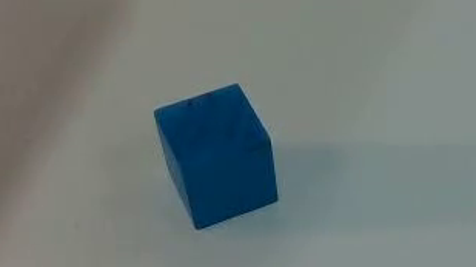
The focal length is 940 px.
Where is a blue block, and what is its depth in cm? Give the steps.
Pixel: (214, 139)
Opposite edges: (200, 96), (239, 213)
Apparent size = sqrt((239 - 200)^2 + (213 - 96)^2) = 123 px
Actual size ≈ 6.6 cm
Depth = focal length * actual size / apparent size = 940 * 6.6 / 123 = 50.4 cm
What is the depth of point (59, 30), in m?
0.630
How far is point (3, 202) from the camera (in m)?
0.530
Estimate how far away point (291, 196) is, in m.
0.521
